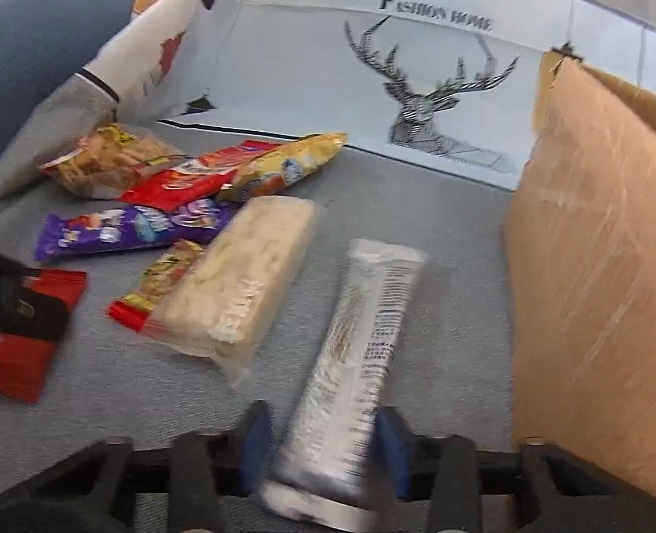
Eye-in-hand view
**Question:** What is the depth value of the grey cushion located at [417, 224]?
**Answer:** It's about 11.3 inches away.

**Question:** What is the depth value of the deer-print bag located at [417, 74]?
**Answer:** It's about 17.5 inches away.

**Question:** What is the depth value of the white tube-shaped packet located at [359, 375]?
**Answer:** It's about 6.7 inches away.

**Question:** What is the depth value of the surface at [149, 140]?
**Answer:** It's about 11.5 inches away.

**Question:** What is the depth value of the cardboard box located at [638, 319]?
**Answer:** It's about 3.8 inches away.

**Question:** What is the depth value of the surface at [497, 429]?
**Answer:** It's about 6.7 inches away.

